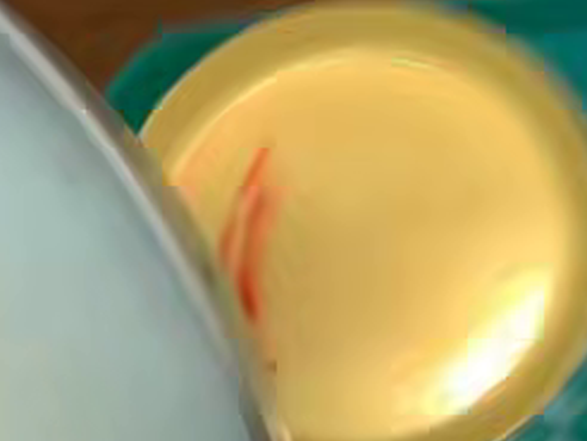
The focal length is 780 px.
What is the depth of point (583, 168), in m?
0.290
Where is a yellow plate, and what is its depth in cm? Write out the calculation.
Location: (371, 141)
Edge pixels: (307, 7), (505, 433)
Span in pixels = sqrt((505 - 307)^2 + (433 - 7)^2) = 470 px
True span: about 18.2 cm
Depth = focal length * true span / span in pixels = 780 * 18.2 / 470 = 30.2 cm
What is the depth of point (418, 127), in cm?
30.5
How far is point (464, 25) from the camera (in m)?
0.302
